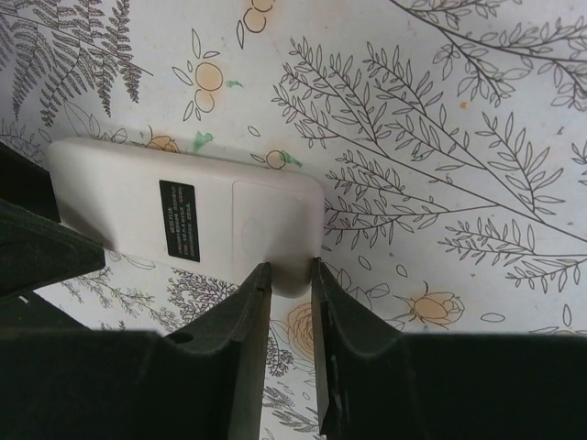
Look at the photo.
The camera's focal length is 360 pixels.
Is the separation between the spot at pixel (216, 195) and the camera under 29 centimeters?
yes
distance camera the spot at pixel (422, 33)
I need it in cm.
That's 11.4 centimeters.
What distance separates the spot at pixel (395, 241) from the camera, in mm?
I'd estimate 144 millimeters.
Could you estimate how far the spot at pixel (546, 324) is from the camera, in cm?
Its depth is about 13.6 centimeters.
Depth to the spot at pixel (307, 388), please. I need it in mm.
Somewhere near 195 millimeters.
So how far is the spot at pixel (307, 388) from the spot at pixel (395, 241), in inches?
About 4.0 inches, straight-line.
